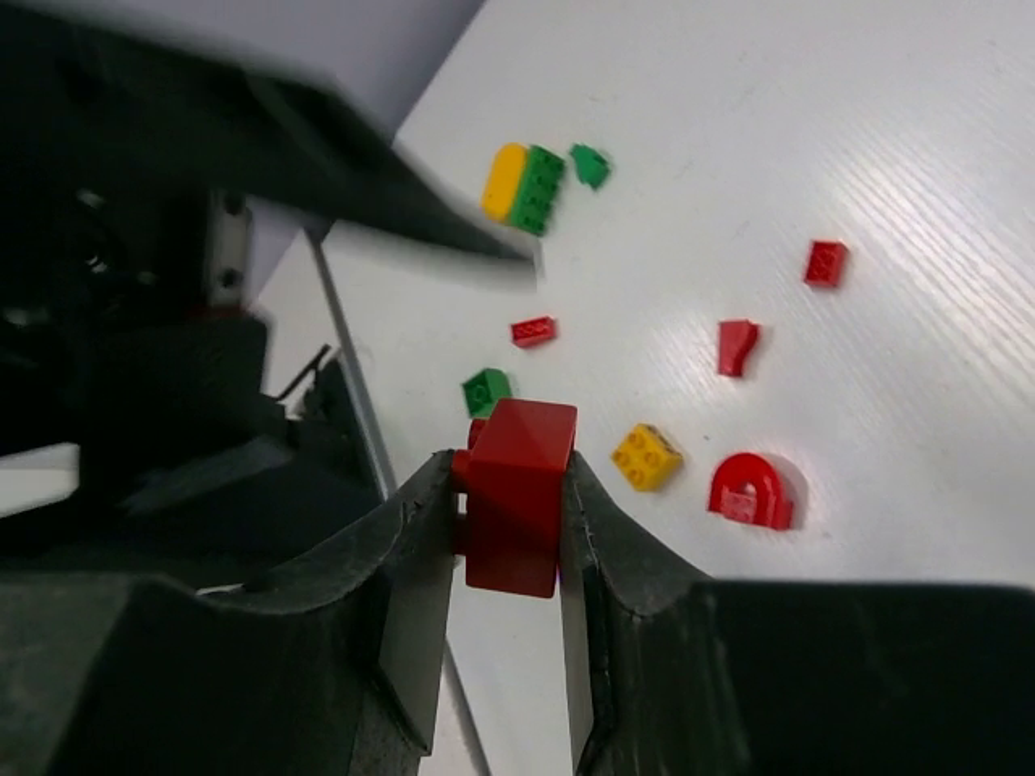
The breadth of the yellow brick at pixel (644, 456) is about 3.6 centimeters.
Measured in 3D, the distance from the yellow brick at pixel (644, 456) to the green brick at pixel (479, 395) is 16.0 centimeters.
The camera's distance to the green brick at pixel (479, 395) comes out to 50.6 centimeters.
